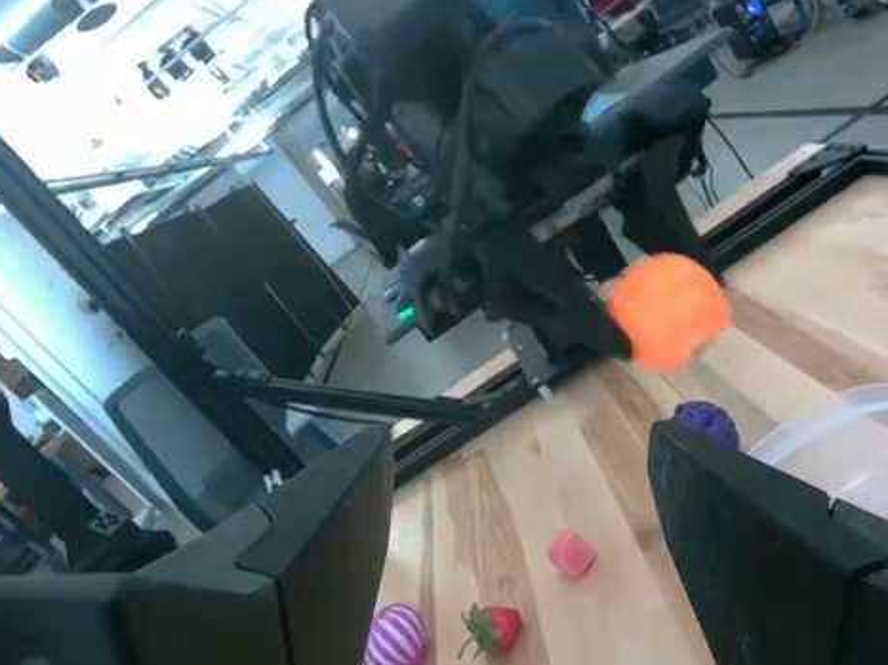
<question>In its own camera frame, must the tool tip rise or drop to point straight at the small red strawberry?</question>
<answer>down</answer>
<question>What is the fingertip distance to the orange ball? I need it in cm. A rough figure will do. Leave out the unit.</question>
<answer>18</answer>
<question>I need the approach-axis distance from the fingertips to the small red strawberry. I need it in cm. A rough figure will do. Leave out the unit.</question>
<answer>24</answer>
